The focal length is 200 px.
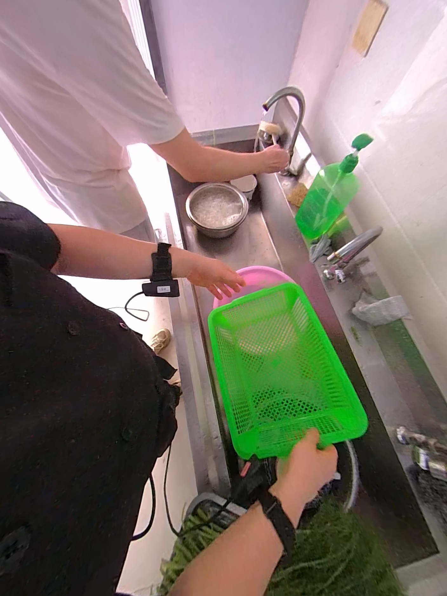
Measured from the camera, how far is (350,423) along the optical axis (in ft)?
1.33

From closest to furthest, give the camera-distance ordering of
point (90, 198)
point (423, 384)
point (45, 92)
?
point (45, 92) < point (423, 384) < point (90, 198)

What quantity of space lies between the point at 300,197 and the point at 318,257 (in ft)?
0.77

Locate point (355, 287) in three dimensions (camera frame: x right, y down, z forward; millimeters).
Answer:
(400, -31, 605)

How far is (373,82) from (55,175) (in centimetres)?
97.3

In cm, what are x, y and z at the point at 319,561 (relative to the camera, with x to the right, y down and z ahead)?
(17.3, 47.5, 35.9)

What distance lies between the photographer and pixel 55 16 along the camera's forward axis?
0.835 feet

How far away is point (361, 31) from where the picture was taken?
0.59 m

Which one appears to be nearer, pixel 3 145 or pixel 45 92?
pixel 45 92

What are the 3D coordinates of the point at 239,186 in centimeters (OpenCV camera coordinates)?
(7.3, -50.2, 89.5)

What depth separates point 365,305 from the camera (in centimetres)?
54.9

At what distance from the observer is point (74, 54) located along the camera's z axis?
11.14 inches

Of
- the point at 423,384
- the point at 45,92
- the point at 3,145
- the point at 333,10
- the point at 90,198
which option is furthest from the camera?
the point at 3,145

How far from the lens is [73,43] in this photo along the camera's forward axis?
0.27 m

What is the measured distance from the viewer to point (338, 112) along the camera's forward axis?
73.5 centimetres

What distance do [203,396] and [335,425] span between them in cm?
31.4

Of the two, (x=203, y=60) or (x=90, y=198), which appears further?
(x=203, y=60)

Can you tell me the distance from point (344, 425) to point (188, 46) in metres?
1.30

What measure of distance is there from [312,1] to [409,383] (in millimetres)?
1464

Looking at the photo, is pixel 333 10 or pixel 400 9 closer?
pixel 400 9

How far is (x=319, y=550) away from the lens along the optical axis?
370 millimetres

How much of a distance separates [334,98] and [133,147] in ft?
2.45

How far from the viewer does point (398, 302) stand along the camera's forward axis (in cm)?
49.5
